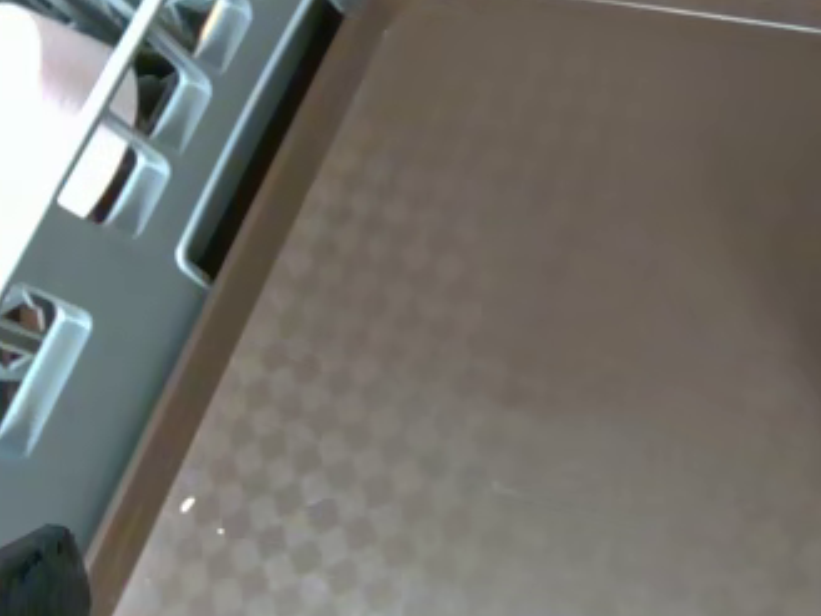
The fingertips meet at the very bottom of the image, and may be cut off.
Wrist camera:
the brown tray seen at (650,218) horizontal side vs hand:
right
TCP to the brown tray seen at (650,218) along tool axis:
9.3 in
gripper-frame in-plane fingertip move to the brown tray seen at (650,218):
2.7 in right, 1.2 in down
